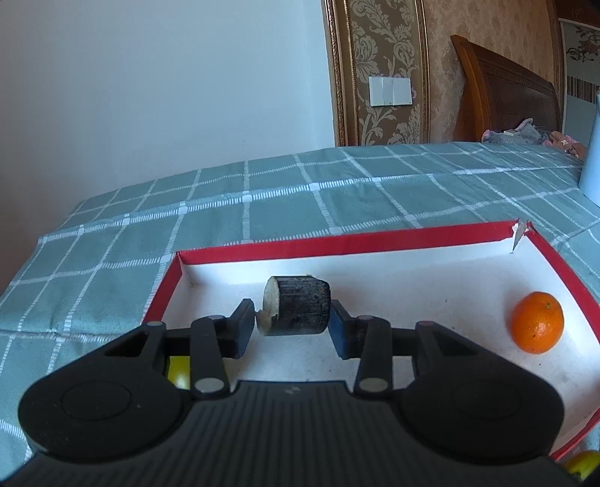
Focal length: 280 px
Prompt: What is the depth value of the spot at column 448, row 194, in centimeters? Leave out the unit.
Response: 33.3

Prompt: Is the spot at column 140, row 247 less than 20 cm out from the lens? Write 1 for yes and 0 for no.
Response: 0

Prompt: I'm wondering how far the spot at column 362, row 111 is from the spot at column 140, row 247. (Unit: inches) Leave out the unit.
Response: 26.8

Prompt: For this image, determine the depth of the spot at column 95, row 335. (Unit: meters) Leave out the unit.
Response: 0.183

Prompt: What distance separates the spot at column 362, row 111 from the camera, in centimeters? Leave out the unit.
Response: 72.1

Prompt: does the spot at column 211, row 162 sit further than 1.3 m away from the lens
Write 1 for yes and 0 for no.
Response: 0

